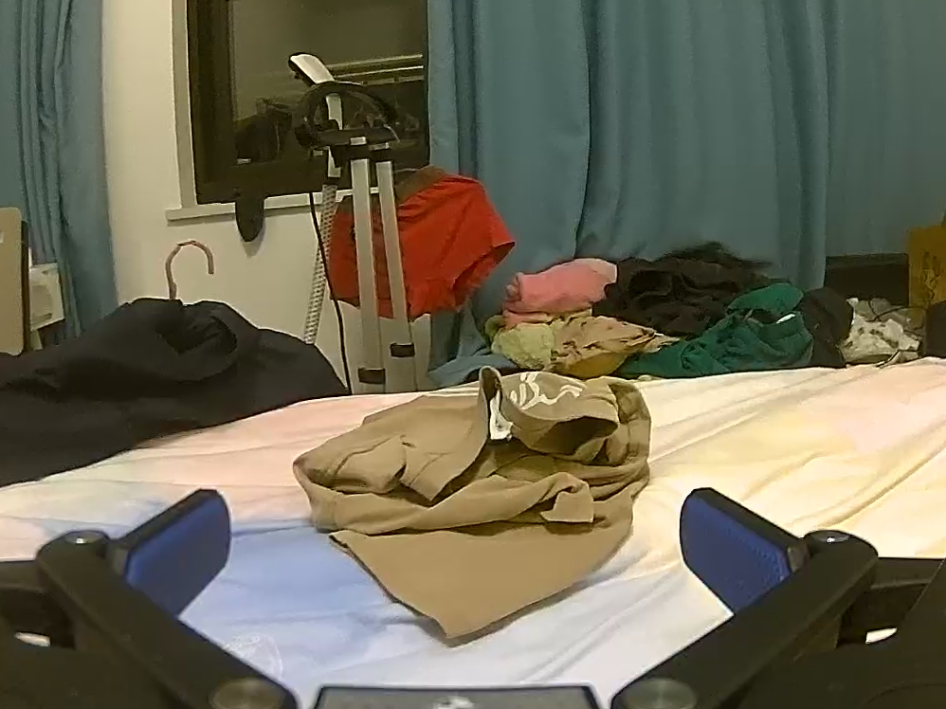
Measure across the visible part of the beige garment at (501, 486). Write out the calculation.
Physical size ~ 22.3 cm
Edges: (356, 557), (649, 415)
Size in pixels = sqrt((649 - 356)**2 + (557 - 415)**2) = 326 px
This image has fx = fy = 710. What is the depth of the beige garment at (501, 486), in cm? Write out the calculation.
Distance from the camera = focal length * physical size / size in pixels = 710 * 22.3 / 326 = 48.6 cm
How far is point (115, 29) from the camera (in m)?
1.809
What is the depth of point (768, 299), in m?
1.328
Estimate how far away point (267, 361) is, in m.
0.773
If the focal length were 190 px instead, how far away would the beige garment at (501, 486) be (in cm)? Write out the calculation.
Distance from the camera = focal length * physical size / size in pixels = 190 * 22.3 / 326 = 13.0 cm
